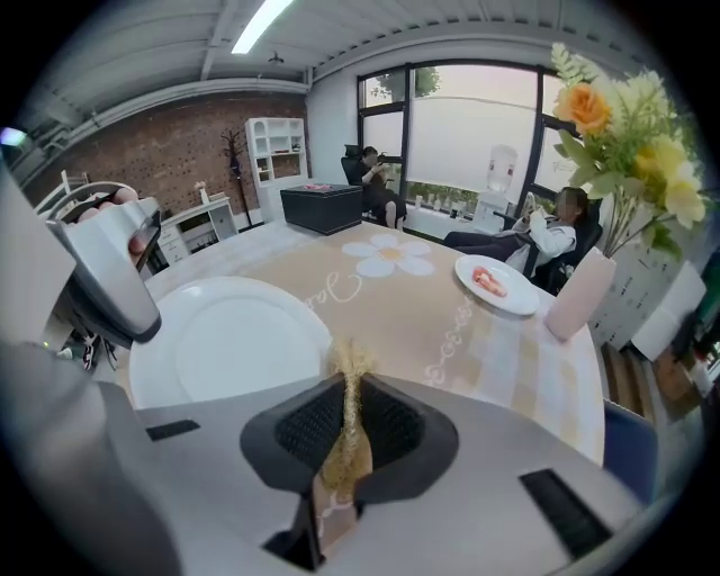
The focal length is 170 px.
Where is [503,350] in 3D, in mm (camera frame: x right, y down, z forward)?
(164, 65, 148)

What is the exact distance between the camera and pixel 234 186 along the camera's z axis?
2.171m

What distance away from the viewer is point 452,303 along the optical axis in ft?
0.678

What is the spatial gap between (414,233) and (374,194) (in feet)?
2.792

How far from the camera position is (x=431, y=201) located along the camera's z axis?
2185mm

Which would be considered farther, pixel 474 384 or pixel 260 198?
pixel 260 198

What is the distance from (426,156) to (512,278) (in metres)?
2.550

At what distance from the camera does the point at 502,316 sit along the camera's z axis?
0.185 metres

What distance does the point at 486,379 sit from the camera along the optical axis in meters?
0.127

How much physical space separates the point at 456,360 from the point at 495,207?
6.070 feet

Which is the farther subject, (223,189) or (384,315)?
(223,189)

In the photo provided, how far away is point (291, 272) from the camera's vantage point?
264 millimetres

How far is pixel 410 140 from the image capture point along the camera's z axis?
6.128ft

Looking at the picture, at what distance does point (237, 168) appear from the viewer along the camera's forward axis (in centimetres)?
204.6

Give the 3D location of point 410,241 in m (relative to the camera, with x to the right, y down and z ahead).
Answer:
(0.118, -0.110, 0.352)

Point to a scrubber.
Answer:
(353,363)

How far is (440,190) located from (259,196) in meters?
2.904

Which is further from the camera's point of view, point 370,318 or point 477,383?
point 370,318

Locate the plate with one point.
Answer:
(226, 336)
